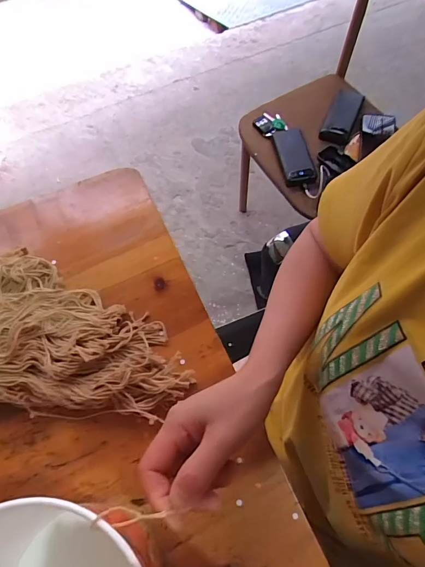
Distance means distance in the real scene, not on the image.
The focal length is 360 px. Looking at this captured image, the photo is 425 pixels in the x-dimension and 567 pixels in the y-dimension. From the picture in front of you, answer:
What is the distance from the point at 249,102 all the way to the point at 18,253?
4.311 feet

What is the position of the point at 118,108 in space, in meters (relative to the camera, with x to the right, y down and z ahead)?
(-0.380, -0.704, 1.459)

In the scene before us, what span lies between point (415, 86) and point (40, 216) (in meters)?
1.623

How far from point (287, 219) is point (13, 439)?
3.314 feet

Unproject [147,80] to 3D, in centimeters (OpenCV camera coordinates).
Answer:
(-27.5, -86.2, 153.7)

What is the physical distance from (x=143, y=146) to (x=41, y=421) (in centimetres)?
123.0

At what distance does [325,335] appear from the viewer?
0.306m

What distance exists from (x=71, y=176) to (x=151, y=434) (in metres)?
1.201

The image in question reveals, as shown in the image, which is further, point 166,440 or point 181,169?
point 181,169

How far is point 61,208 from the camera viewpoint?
46.9cm

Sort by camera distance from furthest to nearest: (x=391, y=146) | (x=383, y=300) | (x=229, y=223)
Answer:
(x=229, y=223), (x=391, y=146), (x=383, y=300)

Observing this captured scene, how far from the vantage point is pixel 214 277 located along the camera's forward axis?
1179 mm

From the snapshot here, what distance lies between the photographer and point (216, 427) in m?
0.266

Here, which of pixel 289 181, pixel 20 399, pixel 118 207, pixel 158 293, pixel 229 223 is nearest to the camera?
pixel 20 399

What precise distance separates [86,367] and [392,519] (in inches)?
11.44

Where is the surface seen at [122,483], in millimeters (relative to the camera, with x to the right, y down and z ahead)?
(-86, 190, 345)

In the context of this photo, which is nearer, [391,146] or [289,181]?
[391,146]

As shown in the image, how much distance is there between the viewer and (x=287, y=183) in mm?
836

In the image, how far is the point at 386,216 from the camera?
271 mm

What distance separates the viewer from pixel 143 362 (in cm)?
37.4

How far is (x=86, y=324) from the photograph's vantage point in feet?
1.265

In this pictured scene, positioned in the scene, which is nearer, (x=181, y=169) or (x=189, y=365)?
(x=189, y=365)

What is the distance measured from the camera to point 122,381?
35.3 cm
